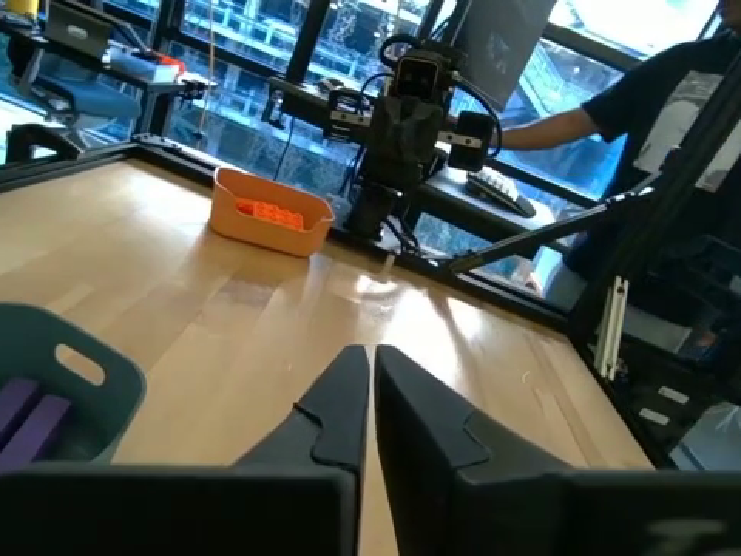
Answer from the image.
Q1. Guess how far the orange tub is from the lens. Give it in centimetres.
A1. 60.1 cm

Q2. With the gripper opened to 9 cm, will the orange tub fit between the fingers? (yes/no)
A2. no

